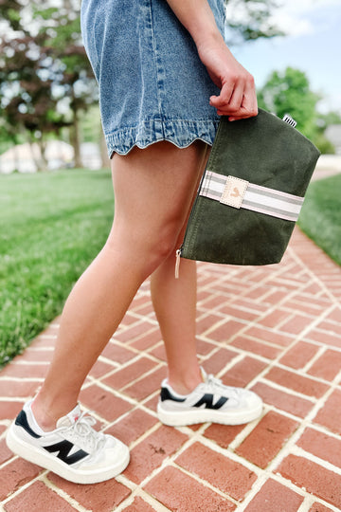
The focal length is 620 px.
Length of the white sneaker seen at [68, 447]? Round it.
24 cm
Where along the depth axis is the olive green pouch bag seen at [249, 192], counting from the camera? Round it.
110 cm
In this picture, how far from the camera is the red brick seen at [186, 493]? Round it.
119 cm
